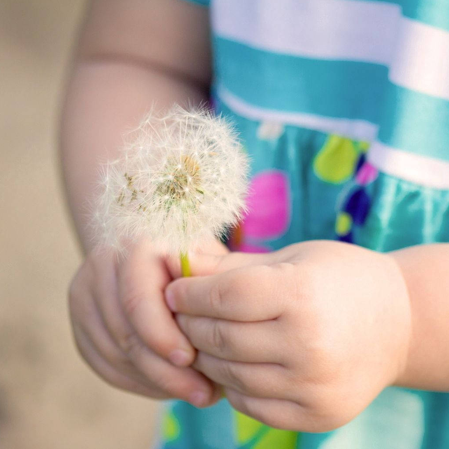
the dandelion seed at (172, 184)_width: 1.9 inches
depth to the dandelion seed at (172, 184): 10.4 inches
